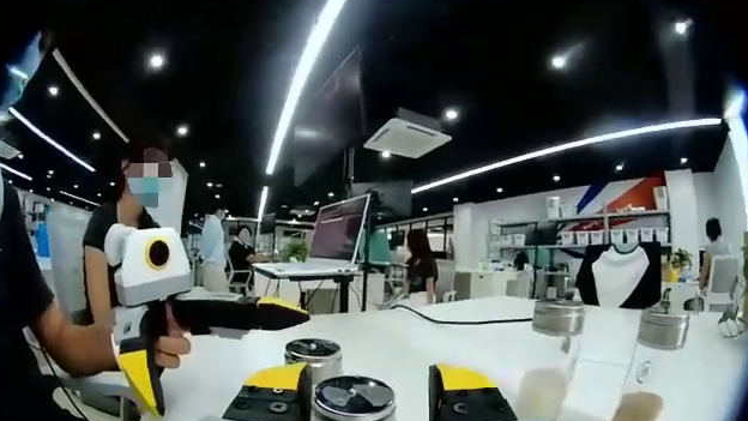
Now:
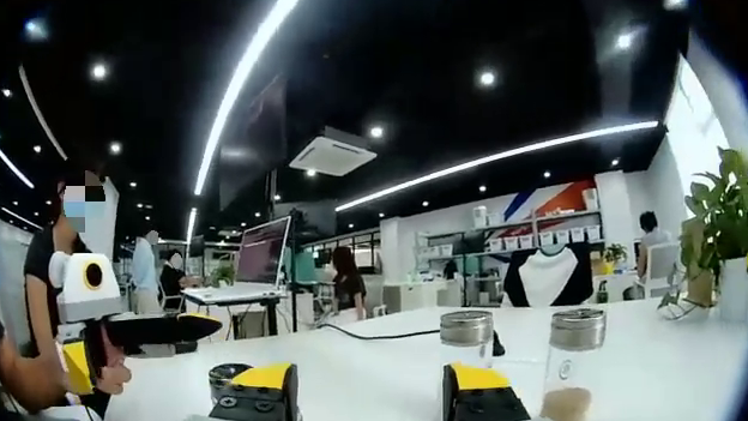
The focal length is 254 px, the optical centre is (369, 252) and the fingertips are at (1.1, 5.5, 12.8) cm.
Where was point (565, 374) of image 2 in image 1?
[642, 377]
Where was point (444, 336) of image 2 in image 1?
[536, 323]
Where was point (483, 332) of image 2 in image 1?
[576, 322]
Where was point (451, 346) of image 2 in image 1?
[542, 334]
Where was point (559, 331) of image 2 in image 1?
[647, 326]
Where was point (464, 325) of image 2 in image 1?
[558, 312]
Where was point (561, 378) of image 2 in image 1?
[638, 381]
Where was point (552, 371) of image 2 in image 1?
[632, 371]
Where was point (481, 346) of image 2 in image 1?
[567, 338]
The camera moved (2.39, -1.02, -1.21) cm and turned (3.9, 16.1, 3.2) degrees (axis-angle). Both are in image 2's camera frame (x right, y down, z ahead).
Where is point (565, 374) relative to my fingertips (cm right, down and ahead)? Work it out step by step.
In image 1: (642, 377)
Lens distortion: too large to triangulate
Depth by eye ~ 14.1 cm
Right of the camera ~ 15.8 cm
Down from the camera ~ 9.9 cm
From the fingertips = (right, down, depth) - fingertips = (15.8, 9.9, 14.1) - (1.1, 5.5, 12.8) = (14.7, 4.4, 1.3) cm
Is that point where the fingertips would close? no
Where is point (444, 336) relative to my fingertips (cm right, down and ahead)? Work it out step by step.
In image 1: (536, 323)
Lens distortion: too large to triangulate
Depth by eye ~ 22.5 cm
Right of the camera ~ 7.1 cm
Down from the camera ~ 8.0 cm
From the fingertips = (right, down, depth) - fingertips = (7.1, 8.0, 22.5) - (1.1, 5.5, 12.8) = (6.0, 2.5, 9.7) cm
Is that point where the fingertips would close? no
